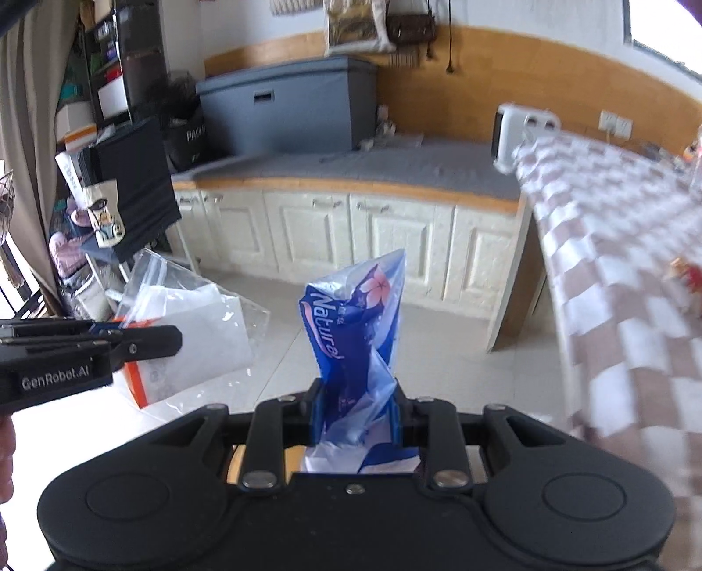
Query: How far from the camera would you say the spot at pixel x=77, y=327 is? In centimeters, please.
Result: 16 centimetres.
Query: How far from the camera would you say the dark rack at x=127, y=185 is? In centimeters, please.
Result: 89 centimetres.
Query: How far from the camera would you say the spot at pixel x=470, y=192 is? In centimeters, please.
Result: 87 centimetres.
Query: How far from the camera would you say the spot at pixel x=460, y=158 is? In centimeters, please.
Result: 106 centimetres.
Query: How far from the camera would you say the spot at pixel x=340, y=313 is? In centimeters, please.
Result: 12 centimetres.
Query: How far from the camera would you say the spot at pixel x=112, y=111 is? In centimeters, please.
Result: 109 centimetres.
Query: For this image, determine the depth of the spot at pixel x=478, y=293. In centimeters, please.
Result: 113 centimetres.
